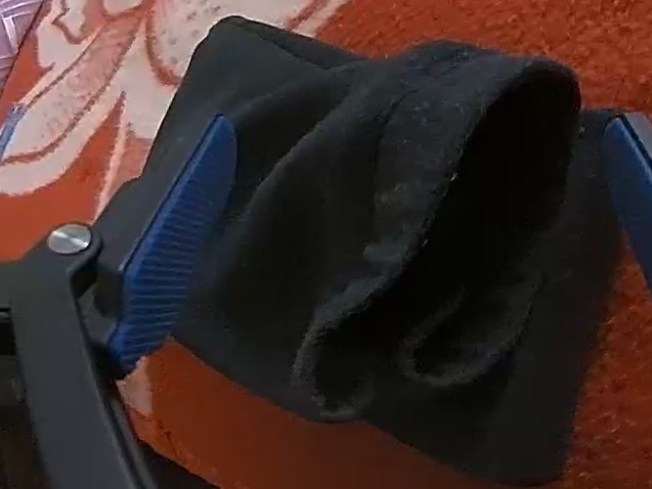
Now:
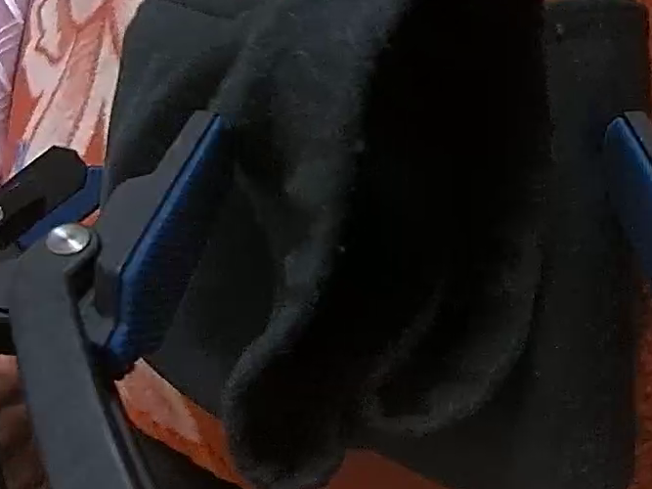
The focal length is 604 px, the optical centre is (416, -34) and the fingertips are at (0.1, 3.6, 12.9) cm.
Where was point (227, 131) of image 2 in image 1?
[326, 151]
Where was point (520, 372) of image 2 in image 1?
[505, 363]
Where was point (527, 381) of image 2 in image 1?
[507, 375]
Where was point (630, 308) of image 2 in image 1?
[585, 344]
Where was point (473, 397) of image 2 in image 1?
[473, 370]
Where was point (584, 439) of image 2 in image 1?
[537, 431]
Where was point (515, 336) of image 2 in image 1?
[511, 333]
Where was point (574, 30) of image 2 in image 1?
[590, 133]
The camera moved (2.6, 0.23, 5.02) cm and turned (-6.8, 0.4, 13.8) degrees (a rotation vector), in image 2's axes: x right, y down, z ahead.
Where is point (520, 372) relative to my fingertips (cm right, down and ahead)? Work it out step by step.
Same point in image 1: (505, 363)
Lens distortion: too large to triangulate
Depth by eye ≈ 12.3 cm
Right of the camera ≈ 2.6 cm
Down from the camera ≈ 10.0 cm
From the fingertips = (right, down, depth) − fingertips = (2.6, 10.0, 12.3) − (0.1, 3.6, 12.9) = (2.5, 6.4, -0.6) cm
Would the fingertips close on that exact spot? no
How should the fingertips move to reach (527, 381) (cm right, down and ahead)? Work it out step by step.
Same point in image 1: (507, 375)
Lens distortion: too large to triangulate
Depth by eye ≈ 12.1 cm
Right of the camera ≈ 2.7 cm
Down from the camera ≈ 10.2 cm
From the fingertips = (right, down, depth) − fingertips = (2.7, 10.2, 12.1) − (0.1, 3.6, 12.9) = (2.6, 6.6, -0.8) cm
Would the fingertips close on that exact spot? no
